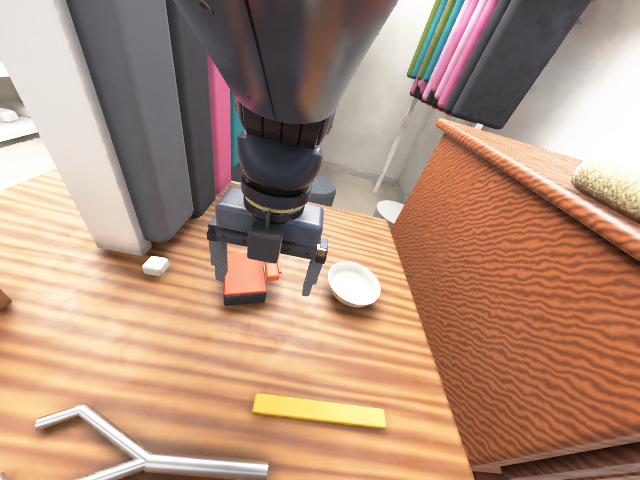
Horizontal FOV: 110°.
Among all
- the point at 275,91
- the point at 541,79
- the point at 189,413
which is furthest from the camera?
the point at 541,79

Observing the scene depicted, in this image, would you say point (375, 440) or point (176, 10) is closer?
point (375, 440)

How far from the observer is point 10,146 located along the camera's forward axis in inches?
72.97

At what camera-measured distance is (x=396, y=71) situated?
2.42 m

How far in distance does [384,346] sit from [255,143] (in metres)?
0.38

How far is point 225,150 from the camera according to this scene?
23.93 inches

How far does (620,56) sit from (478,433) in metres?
1.67

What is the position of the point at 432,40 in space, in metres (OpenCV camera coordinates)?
(0.768, -1.362, 1.543)

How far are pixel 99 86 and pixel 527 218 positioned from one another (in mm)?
779

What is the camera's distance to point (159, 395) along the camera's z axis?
0.911ft

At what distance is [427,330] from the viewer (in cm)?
76.2

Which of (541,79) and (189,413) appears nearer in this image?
(189,413)

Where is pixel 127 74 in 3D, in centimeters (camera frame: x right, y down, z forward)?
(-22.6, -19.5, 26.6)

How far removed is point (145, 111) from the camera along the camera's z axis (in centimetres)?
30.0

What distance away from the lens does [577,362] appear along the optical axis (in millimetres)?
378

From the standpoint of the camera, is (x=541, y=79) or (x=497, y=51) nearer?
(x=497, y=51)

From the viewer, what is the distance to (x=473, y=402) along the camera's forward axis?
1.789ft

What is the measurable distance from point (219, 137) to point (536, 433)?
2.922 ft

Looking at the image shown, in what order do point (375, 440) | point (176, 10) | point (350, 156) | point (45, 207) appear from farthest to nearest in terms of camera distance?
point (350, 156), point (45, 207), point (176, 10), point (375, 440)

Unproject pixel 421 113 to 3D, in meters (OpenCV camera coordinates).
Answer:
(1.191, -1.485, 2.652)

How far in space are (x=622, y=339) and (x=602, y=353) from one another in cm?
3.5

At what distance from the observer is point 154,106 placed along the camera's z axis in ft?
1.03

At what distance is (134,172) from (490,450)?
2.810 ft
